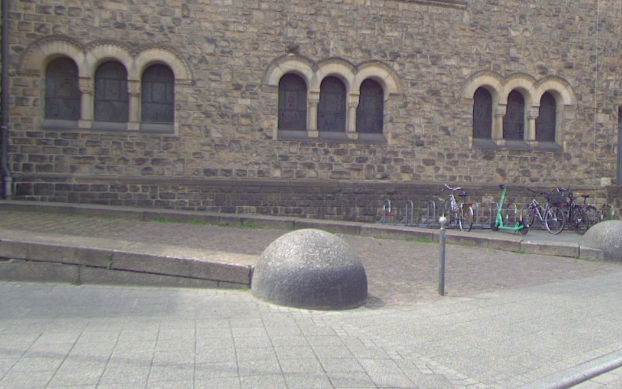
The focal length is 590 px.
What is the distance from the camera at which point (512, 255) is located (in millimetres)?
10336

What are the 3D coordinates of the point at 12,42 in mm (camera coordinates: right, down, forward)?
(-6500, -3212, 13499)

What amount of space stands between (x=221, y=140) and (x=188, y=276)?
7.95 metres

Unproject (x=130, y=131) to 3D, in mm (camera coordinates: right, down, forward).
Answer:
(-4130, -1400, 13997)

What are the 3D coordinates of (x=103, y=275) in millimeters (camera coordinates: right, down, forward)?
(-2309, 875, 6828)

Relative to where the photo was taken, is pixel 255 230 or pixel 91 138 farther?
pixel 91 138

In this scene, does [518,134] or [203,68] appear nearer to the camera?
[203,68]

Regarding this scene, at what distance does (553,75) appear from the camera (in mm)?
15922

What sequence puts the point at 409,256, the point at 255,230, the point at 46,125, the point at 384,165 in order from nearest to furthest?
the point at 409,256
the point at 255,230
the point at 46,125
the point at 384,165

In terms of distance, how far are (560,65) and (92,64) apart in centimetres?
1220

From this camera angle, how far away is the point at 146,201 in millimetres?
13980

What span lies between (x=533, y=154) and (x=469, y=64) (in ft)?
9.92

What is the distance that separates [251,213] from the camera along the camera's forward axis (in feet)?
41.9

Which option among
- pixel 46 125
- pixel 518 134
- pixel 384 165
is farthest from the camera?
pixel 518 134

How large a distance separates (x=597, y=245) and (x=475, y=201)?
338 centimetres

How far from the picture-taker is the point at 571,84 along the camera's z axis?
16009 millimetres

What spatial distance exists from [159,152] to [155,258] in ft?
25.3

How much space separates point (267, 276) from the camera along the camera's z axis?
248 inches

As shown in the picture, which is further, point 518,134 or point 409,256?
point 518,134

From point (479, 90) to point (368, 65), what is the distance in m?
3.36

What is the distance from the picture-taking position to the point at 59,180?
44.9 feet

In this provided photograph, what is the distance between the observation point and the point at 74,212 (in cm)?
1215

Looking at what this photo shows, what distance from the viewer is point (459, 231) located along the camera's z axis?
45.9 ft
